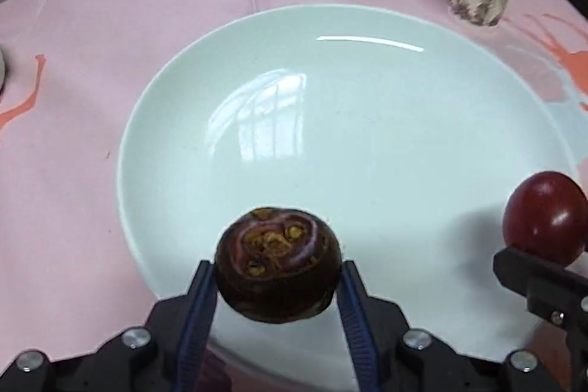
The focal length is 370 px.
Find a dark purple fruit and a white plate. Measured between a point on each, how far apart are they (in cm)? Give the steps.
Dark purple fruit: at (279, 272), depth ≈ 10.6 cm
White plate: at (484, 82), depth ≈ 22.2 cm
Offset across the image ≈ 17.3 cm
Depth offset = 22.2 − 10.6 = 11.6 cm
Total distance = √(offset across the image² + depth offset²) = √(17.3² + 11.6²) = 20.8 cm
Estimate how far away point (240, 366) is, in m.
0.116
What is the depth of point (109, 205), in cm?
19.1
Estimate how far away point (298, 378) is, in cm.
11.3
